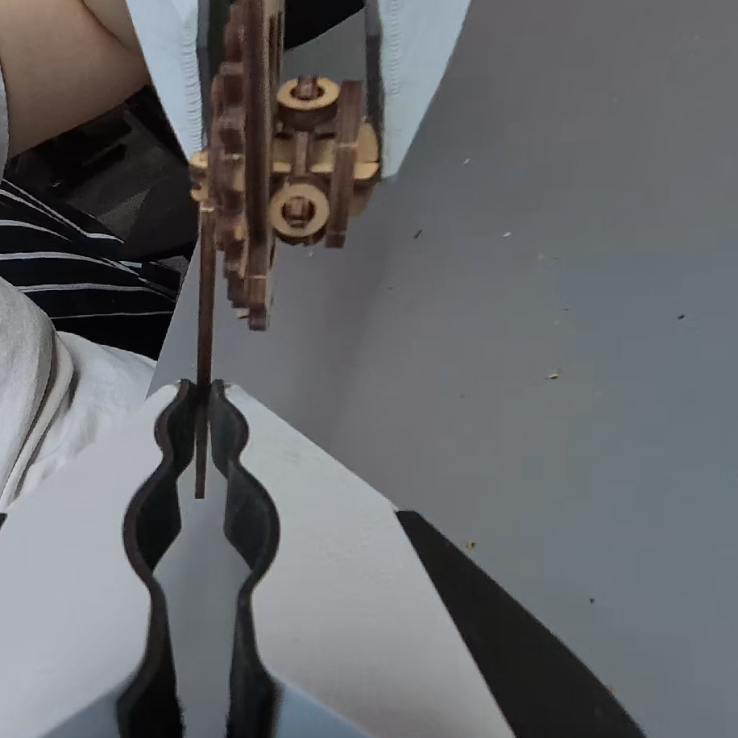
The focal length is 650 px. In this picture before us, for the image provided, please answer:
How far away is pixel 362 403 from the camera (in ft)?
0.72

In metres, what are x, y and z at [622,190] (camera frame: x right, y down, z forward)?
(0.066, -0.048, 0.213)

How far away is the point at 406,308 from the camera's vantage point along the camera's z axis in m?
0.23

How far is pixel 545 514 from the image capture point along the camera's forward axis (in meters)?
0.17

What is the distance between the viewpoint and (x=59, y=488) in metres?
0.09

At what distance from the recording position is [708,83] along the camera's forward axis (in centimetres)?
21.8

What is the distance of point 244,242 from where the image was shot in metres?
0.10

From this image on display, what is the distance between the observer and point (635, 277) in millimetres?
195

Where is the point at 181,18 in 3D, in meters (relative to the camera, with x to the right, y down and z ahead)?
(-0.030, -0.053, 0.102)

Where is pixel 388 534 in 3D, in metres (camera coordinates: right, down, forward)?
(0.002, 0.024, 0.092)

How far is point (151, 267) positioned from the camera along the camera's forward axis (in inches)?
30.91

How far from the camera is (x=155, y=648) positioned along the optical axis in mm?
68
